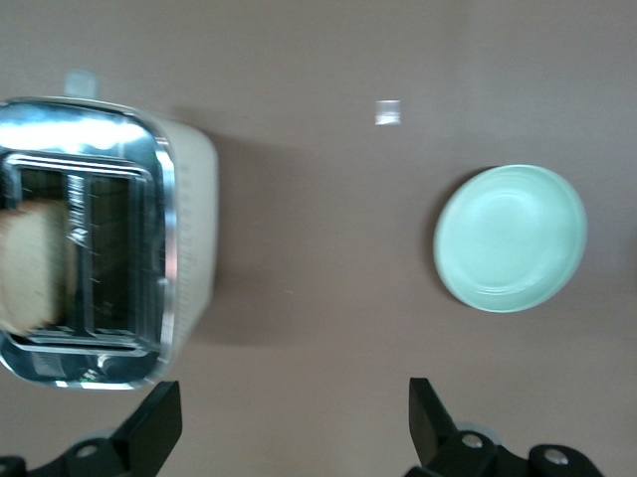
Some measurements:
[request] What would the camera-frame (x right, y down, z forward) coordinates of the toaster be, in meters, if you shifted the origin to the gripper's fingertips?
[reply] (-0.140, -0.116, 0.139)
